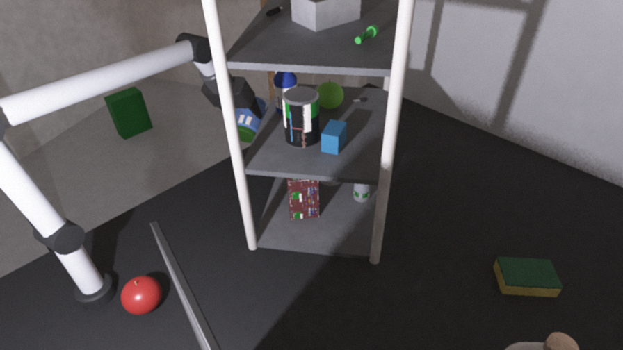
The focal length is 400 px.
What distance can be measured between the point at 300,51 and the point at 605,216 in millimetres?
876

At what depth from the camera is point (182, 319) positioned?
0.804 metres

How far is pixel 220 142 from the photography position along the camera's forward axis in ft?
9.500

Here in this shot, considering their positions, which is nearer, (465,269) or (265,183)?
(465,269)

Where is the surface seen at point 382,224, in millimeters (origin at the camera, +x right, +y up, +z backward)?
(144, -102, -815)

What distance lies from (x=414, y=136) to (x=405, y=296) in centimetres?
59.9

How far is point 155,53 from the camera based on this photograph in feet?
2.556

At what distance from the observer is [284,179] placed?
1111 millimetres

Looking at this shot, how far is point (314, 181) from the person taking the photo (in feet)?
3.014

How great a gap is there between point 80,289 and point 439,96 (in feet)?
3.853

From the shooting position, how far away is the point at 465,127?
51.67 inches

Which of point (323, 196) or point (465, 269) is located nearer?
point (465, 269)

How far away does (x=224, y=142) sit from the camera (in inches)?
113.95

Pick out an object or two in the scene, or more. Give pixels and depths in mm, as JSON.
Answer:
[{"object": "bolt", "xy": [368, 34], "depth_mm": 691}, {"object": "block", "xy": [334, 137], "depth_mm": 794}, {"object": "box", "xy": [303, 198], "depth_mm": 949}, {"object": "can", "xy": [301, 117], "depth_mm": 786}]

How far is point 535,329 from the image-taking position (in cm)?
77.1

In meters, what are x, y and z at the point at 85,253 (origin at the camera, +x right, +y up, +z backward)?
(-0.438, -0.152, -0.773)

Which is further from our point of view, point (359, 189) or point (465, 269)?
point (359, 189)

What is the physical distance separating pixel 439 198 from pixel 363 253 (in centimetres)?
29.2
